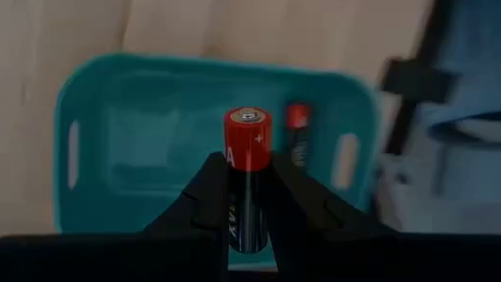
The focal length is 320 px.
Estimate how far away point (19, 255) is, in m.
0.035
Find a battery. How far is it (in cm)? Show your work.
Pixel: (247, 120)
Opposite edges: (248, 107), (248, 253)
Apparent span = 253 - 107 = 146 px
True span ~ 4.4 cm
Depth = focal length * true span / apparent span = 320 * 4.4 / 146 = 9.6 cm
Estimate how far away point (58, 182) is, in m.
0.137
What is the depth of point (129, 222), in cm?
17.6
